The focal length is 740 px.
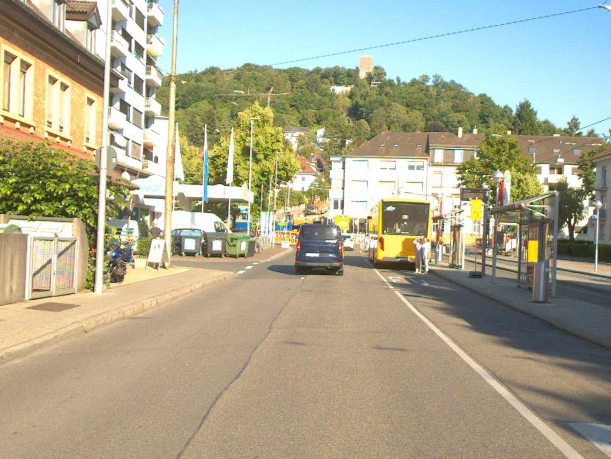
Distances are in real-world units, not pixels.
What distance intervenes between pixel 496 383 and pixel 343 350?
275cm

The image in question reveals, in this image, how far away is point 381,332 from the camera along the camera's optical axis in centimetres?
1251

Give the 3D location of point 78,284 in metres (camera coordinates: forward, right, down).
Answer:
(17.05, -5.12, 1.19)

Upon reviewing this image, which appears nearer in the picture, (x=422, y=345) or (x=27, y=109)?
(x=422, y=345)

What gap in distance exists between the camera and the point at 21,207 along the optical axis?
57.3 feet

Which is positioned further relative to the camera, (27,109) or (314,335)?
(27,109)

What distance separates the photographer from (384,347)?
35.9 feet

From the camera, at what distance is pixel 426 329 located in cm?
1297

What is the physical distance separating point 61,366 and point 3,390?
1.25 metres

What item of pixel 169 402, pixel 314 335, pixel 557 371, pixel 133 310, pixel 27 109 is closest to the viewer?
pixel 169 402

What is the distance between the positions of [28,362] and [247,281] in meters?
16.8

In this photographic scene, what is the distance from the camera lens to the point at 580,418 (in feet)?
21.5

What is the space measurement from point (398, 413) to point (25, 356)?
5.68 metres

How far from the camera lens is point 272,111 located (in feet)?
261

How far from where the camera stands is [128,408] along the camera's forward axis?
6893 millimetres

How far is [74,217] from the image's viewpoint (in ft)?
59.2

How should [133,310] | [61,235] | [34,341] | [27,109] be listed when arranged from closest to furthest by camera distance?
[34,341], [133,310], [61,235], [27,109]

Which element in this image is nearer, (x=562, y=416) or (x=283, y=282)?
(x=562, y=416)

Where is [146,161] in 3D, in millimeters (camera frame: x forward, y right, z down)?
(68970, -14625, -5964)

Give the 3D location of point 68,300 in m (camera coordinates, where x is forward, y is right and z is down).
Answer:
(15.65, -4.91, 1.41)

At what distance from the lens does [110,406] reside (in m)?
6.92

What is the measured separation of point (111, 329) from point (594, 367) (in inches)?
317

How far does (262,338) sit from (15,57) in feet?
52.4
